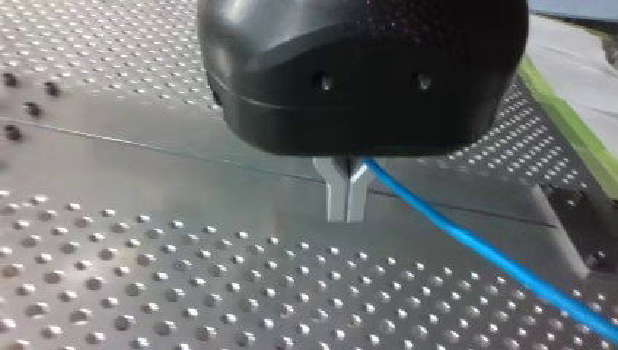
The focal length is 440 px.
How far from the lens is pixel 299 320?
0.245 m

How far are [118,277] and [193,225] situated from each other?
0.055 metres

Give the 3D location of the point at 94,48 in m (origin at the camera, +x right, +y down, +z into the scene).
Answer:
(-0.198, -0.126, 0.400)

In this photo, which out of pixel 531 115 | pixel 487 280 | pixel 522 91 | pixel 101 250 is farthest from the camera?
pixel 522 91

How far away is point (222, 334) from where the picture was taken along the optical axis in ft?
0.748

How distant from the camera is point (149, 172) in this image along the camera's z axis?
302mm

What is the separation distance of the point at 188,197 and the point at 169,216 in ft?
0.069

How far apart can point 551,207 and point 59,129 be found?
39.5 cm

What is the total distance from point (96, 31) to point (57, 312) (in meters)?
0.309

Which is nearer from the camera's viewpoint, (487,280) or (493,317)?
(493,317)

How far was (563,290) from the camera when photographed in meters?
0.316

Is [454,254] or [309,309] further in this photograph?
[454,254]

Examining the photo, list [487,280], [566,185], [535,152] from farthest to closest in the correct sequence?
[535,152] → [566,185] → [487,280]

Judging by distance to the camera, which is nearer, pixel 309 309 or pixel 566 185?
pixel 309 309

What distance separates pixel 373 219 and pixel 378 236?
1.7 centimetres

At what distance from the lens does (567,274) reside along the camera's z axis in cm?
33.0

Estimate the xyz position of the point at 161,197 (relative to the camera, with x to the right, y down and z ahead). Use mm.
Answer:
(-99, 6, 288)

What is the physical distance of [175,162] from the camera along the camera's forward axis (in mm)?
316

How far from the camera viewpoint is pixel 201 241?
269mm

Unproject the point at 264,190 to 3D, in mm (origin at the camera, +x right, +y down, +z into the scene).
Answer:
(-36, 1, 317)

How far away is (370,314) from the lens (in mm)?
260

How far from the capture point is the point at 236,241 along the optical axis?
0.906 ft

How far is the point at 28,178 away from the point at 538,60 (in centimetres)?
70.5
